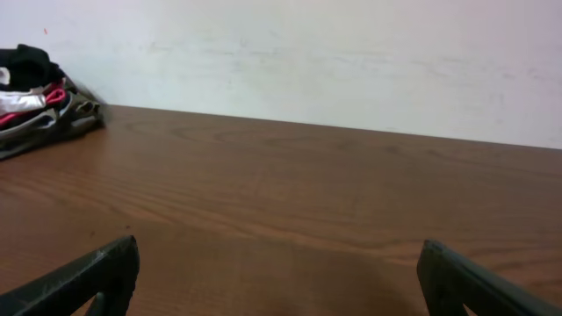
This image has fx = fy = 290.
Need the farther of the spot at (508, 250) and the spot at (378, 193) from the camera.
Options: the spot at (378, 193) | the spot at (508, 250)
the spot at (378, 193)
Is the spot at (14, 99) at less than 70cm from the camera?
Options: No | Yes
Yes
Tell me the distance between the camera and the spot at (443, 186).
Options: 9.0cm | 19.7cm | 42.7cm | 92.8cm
42.7cm
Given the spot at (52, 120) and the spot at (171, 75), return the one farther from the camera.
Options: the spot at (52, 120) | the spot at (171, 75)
the spot at (171, 75)
